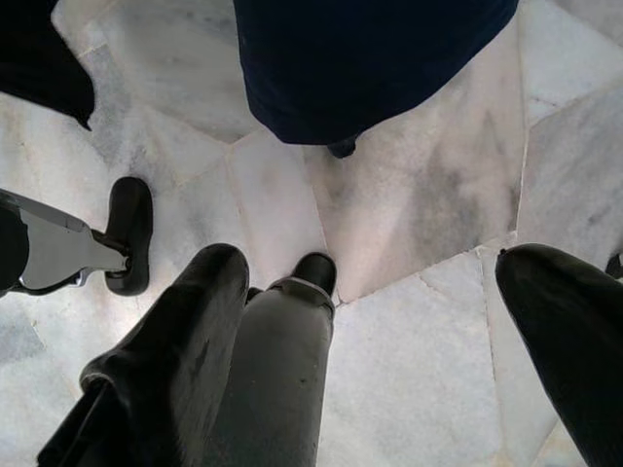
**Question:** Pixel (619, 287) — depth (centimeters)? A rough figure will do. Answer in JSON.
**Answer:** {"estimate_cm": 7}

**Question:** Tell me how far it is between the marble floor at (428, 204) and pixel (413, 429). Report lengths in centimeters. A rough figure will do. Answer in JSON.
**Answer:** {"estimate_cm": 37}

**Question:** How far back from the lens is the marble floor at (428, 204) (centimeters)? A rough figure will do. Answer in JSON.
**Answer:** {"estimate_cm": 61}

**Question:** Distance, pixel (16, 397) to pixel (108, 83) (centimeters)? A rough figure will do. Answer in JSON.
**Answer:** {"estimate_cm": 56}

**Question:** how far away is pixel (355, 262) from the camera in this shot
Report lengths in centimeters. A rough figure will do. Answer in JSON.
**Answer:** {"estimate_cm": 63}

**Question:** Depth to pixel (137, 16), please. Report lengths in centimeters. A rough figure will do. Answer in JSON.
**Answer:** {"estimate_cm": 62}

